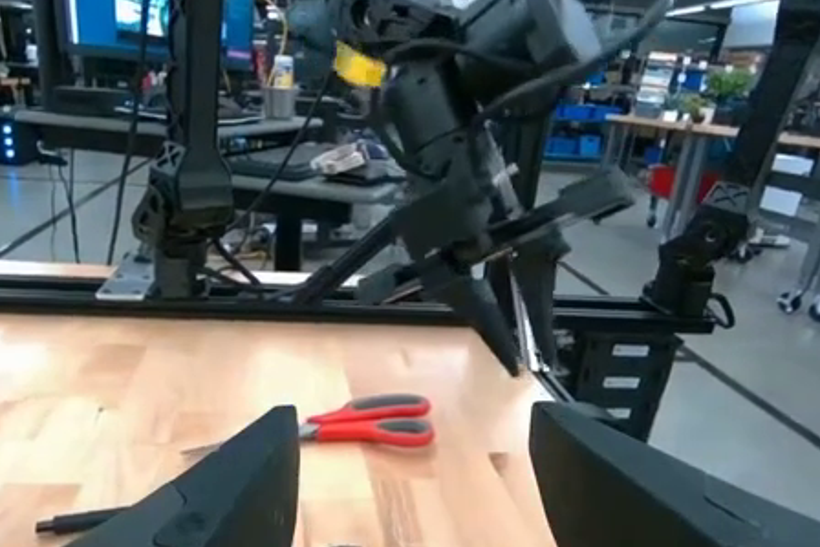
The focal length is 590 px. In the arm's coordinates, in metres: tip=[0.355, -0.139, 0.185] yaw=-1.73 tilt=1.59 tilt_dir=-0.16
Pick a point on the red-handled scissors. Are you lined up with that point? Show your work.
Red-handled scissors: at (361, 423)
Where the gripper would land if lowered straight down: below the picture
Error right in the picture ≈ 0.010 m
Error up in the picture ≈ 0.304 m
Picture right, in the arm's axes = (cos(yaw), sin(yaw)) = (cos(-1.73), sin(-1.73)) = (-0.159, -0.987)
Picture up, in the arm's axes = (-sin(yaw), cos(yaw)) = (0.987, -0.159)
Move = error right × picture right + error up × picture up = 0.010 × (-0.159, -0.987) + 0.304 × (0.987, -0.159) = (0.298, -0.058) m
Target = tip + move = (0.355, -0.139) + (0.298, -0.058) = (0.653, -0.197) m
Distance to move = √(0.298² + (-0.058)²) = 0.304 m
Lined up (within 0.02 m)? 0.304 ≥ 0.02, so no
